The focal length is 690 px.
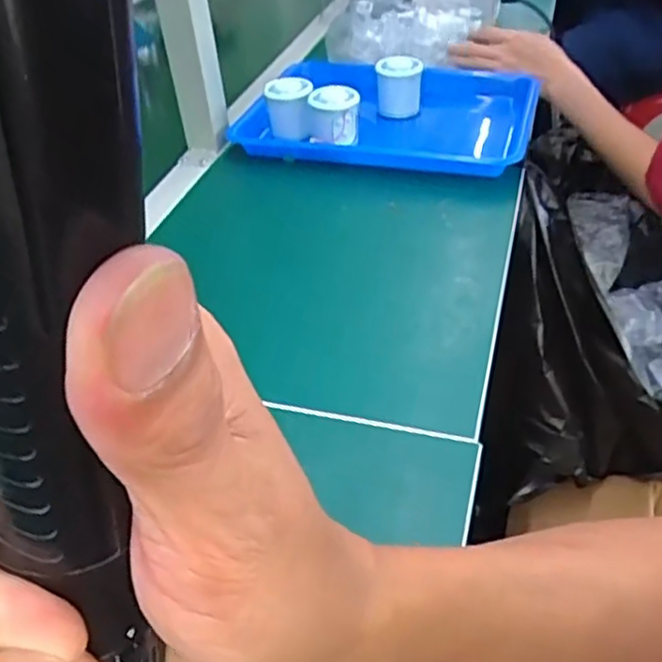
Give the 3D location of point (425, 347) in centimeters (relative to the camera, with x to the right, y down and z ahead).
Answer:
(7.8, 1.4, 57.4)

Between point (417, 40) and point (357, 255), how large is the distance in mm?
425

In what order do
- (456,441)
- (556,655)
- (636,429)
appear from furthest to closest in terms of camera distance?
1. (636,429)
2. (456,441)
3. (556,655)

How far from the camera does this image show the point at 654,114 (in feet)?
5.19

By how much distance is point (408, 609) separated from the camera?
0.19m

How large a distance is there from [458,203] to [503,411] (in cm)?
26.4

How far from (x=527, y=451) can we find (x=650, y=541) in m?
0.56

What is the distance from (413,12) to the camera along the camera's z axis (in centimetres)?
99.8

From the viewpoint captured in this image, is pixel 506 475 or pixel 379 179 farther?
pixel 506 475

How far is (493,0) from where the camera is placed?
3.396 ft

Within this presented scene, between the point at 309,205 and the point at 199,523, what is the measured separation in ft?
1.97

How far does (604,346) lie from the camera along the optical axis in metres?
0.79

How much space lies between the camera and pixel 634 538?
288mm

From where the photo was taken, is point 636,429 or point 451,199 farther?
point 636,429

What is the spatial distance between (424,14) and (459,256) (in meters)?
0.53

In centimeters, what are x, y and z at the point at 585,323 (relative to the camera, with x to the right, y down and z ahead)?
(28.8, -0.9, 78.5)

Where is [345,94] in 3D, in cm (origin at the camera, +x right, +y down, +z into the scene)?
(1.6, -26.0, 76.2)

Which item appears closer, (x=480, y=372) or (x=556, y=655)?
(x=556, y=655)

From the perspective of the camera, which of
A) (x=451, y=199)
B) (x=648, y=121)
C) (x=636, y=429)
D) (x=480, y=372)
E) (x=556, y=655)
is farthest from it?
(x=648, y=121)

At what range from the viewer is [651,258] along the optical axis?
98.8cm

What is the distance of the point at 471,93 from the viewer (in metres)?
0.90

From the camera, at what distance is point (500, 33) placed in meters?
0.88

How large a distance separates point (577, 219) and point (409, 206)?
36.5cm
